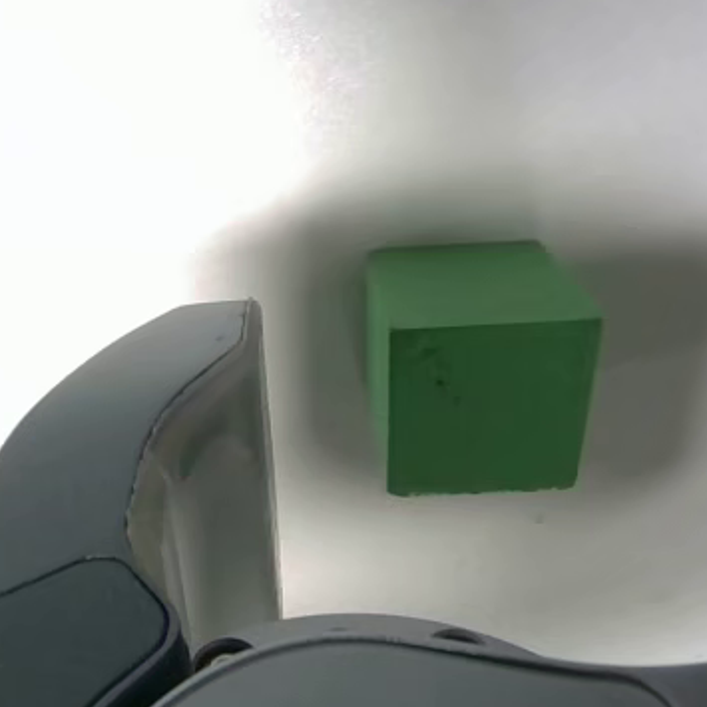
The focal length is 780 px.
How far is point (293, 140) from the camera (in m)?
0.16
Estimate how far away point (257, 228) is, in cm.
17.4
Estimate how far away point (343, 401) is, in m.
0.20
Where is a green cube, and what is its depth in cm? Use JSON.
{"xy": [480, 369], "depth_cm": 14.5}
